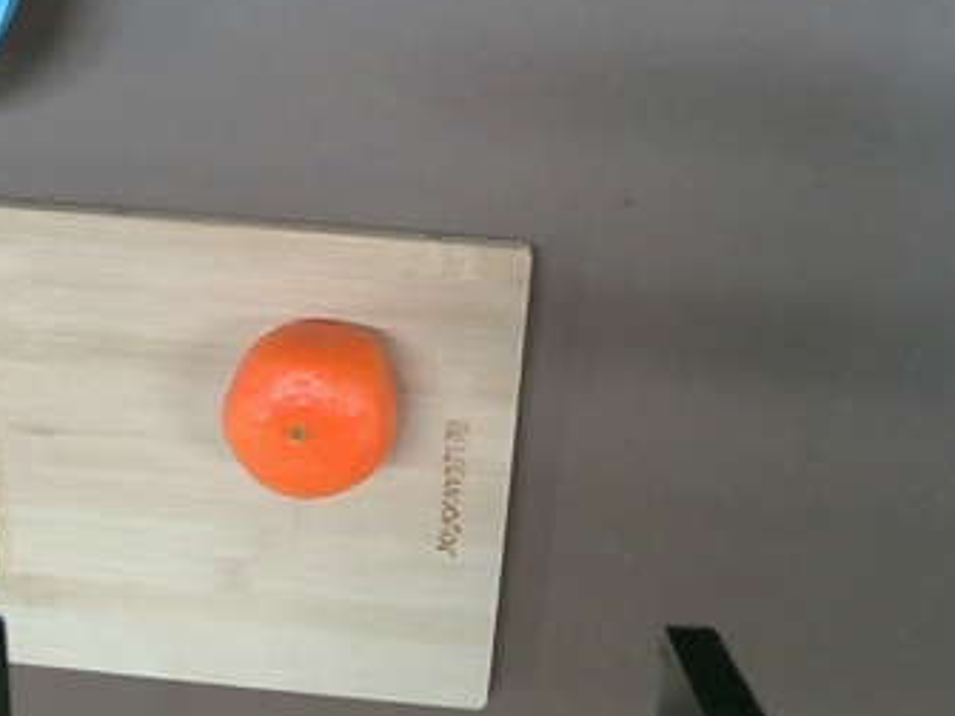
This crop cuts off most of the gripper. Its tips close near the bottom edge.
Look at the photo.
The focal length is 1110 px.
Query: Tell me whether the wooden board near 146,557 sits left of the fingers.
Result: Yes
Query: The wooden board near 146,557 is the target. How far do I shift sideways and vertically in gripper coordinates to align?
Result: 4.6 in to the left, 4.4 in down
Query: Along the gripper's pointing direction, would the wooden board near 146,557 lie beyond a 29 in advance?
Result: No
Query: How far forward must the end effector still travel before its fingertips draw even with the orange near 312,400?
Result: 11.3 in
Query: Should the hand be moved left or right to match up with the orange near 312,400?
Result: Left
